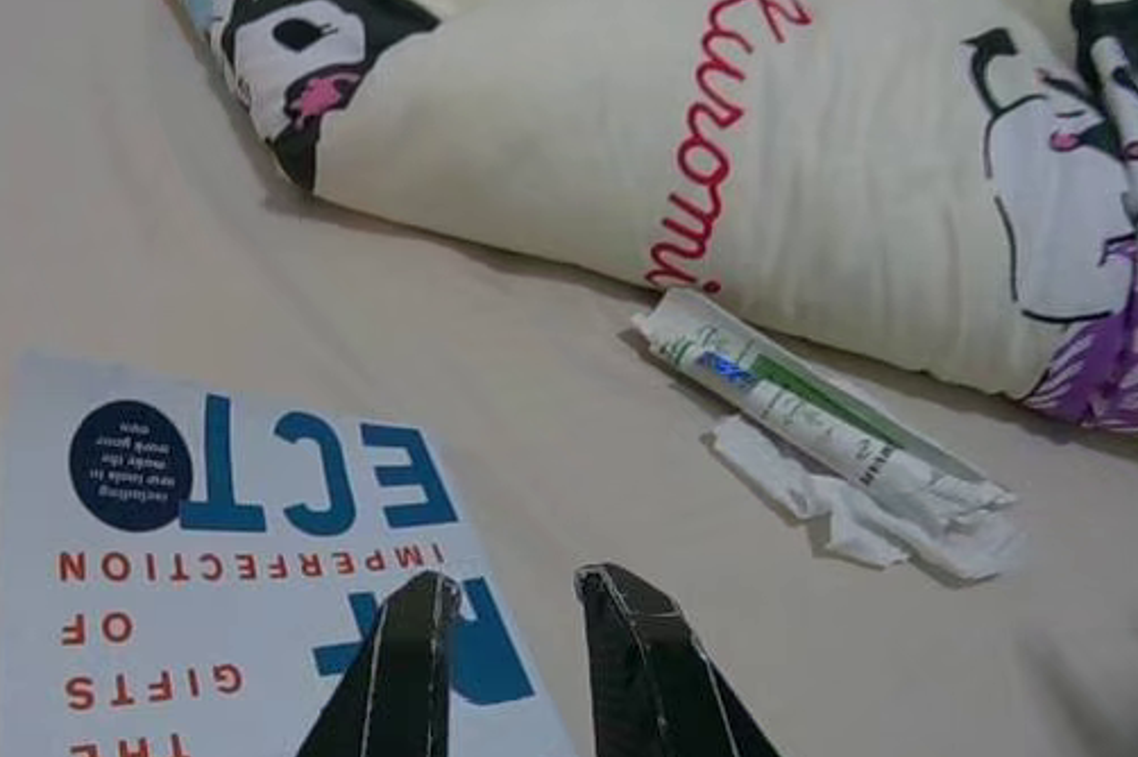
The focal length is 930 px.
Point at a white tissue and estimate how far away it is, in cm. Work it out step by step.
Pixel: (980, 547)
Opposite edges: (725, 463), (1009, 566)
Apparent span = √((1009 - 725)² + (566 - 463)²) = 302 px
Physical span ≈ 10.7 cm
Depth = focal length × physical span / apparent span = 930 × 10.7 / 302 = 33.0 cm
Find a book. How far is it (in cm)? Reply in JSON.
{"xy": [200, 542], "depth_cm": 24.9}
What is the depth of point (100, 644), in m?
0.22
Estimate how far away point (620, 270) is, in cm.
39.6
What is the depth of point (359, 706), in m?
0.08
